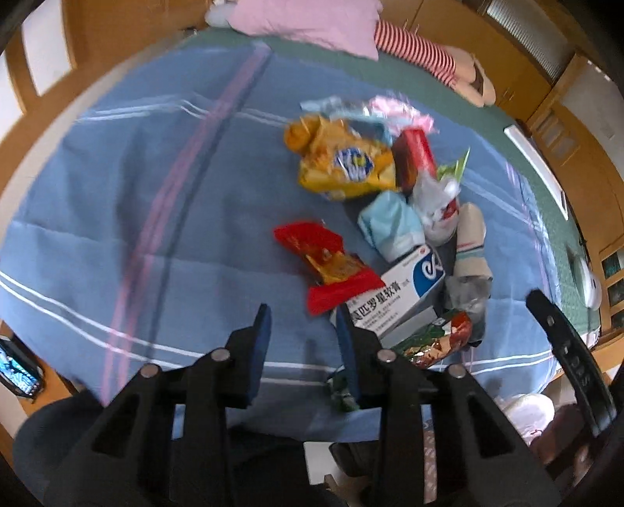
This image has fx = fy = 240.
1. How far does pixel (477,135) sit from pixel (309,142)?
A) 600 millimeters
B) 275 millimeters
A
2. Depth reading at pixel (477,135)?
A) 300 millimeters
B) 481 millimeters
B
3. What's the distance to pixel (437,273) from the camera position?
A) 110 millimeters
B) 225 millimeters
B
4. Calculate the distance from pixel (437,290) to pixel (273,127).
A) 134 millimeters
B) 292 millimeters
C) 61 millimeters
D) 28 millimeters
B
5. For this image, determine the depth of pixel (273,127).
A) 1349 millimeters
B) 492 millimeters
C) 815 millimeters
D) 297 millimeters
D
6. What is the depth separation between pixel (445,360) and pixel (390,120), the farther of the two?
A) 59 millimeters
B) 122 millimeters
B
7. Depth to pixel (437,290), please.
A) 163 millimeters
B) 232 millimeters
B
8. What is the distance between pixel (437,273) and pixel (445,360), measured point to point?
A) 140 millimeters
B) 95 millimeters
B
